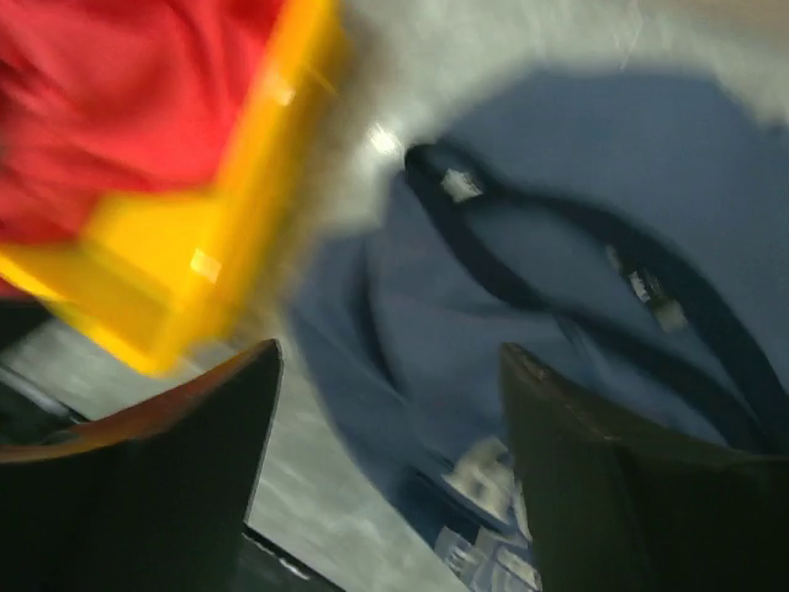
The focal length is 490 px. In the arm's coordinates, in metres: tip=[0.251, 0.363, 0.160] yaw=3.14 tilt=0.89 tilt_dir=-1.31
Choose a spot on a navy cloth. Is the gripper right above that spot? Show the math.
Navy cloth: pixel (398, 329)
Going straight down, the gripper lands at: (449, 329)
Gap right in the picture ≈ -0.025 m
Gap up in the picture ≈ -0.001 m
Picture right, in the arm's axes = (cos(yaw), sin(yaw)) = (cos(3.14), sin(3.14)) = (-1.000, 0.002)
Picture up, in the arm's axes = (-sin(yaw), cos(yaw)) = (-0.002, -1.000)
Move = gap right × picture right + gap up × picture up = -0.025 × (-1.000, 0.002) + (-0.001) × (-0.002, -1.000) = (0.025, 0.001) m
Goal = tip + move = (0.251, 0.363) + (0.025, 0.001) = (0.276, 0.364) m
Length of the move = √(0.025² + 0.001²) = 0.025 m
Lined up (within 0.02 m)? 0.025 ≥ 0.02, so no
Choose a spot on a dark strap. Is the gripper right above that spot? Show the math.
Dark strap: pixel (705, 308)
Going straight down, the gripper lands at: (449, 329)
Gap right in the picture ≈ 0.107 m
Gap up in the picture ≈ 0.010 m
Picture right, in the arm's axes = (cos(yaw), sin(yaw)) = (cos(3.14), sin(3.14)) = (-1.000, 0.002)
Picture up, in the arm's axes = (-sin(yaw), cos(yaw)) = (-0.002, -1.000)
Move = gap right × picture right + gap up × picture up = 0.107 × (-1.000, 0.002) + 0.010 × (-0.002, -1.000) = (-0.107, -0.010) m
Goal = tip + move = (0.251, 0.363) + (-0.107, -0.010) = (0.144, 0.353) m
Length of the move = √((-0.107)² + (-0.010)²) = 0.107 m
Lined up (within 0.02 m)? 0.107 ≥ 0.02, so no
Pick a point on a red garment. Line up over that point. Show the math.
Red garment: pixel (121, 91)
Going straight down, the gripper lands at: (449, 329)
Gap right in the picture ≈ -0.188 m
Gap up in the picture ≈ 0.132 m
Picture right, in the arm's axes = (cos(yaw), sin(yaw)) = (cos(3.14), sin(3.14)) = (-1.000, 0.002)
Picture up, in the arm's axes = (-sin(yaw), cos(yaw)) = (-0.002, -1.000)
Move = gap right × picture right + gap up × picture up = -0.188 × (-1.000, 0.002) + 0.132 × (-0.002, -1.000) = (0.188, -0.132) m
Goal = tip + move = (0.251, 0.363) + (0.188, -0.132) = (0.439, 0.231) m
Length of the move = √(0.188² + (-0.132)²) = 0.230 m
Lined up to begin with (within 0.02 m)? 0.230 ≥ 0.02, so no
